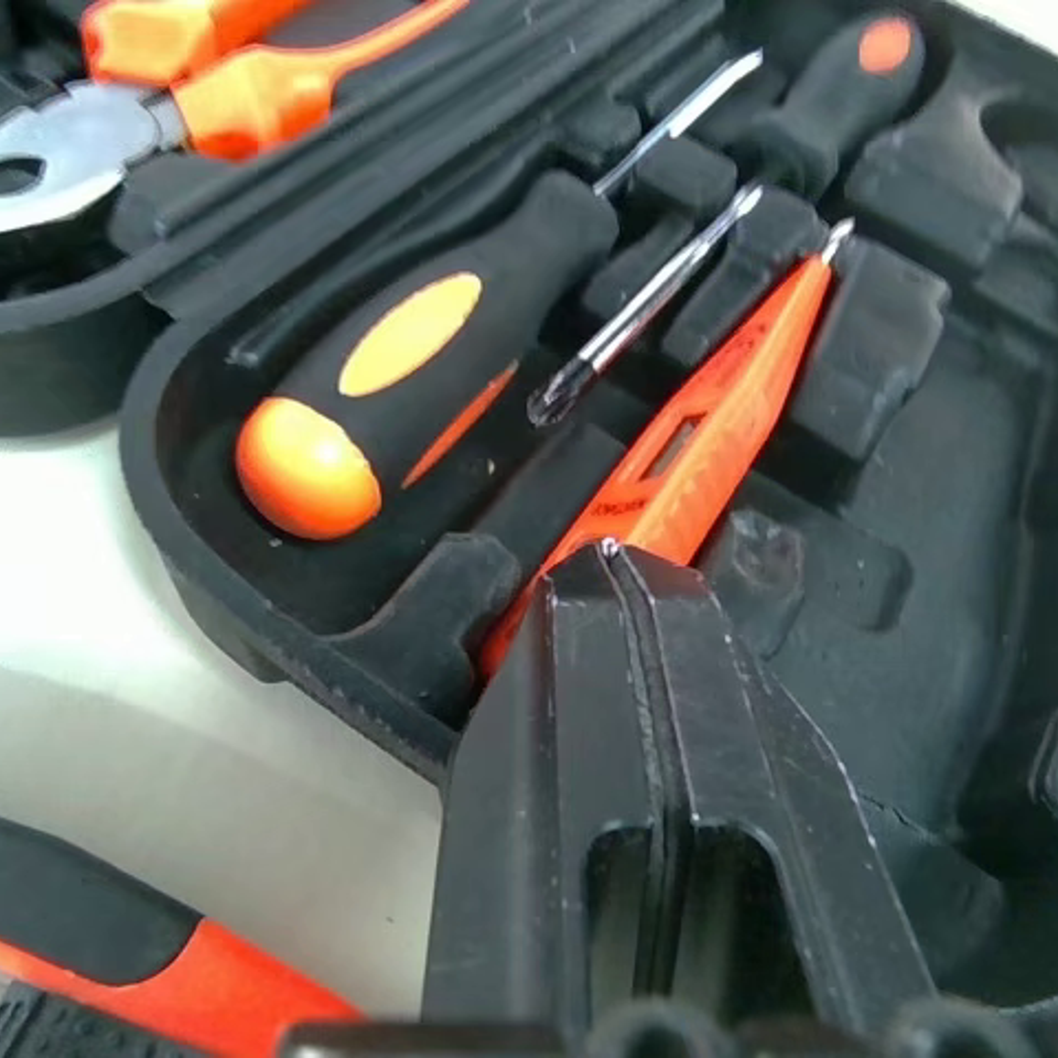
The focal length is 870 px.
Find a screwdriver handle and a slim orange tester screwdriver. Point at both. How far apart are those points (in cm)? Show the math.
Screwdriver handle: pixel (391, 391), depth ≈ 10.7 cm
Slim orange tester screwdriver: pixel (668, 490), depth ≈ 10.5 cm
Offset in the image plane ≈ 3.6 cm
Depth offset = 10.7 - 10.5 = 0.2 cm
Straight-line distance = sqrt(offset in the image plane^2 + depth offset^2) = sqrt(3.6^2 + 0.2^2) = 3.6 cm
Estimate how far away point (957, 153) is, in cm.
17.3
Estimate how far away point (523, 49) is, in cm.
15.3
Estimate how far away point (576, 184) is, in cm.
14.0
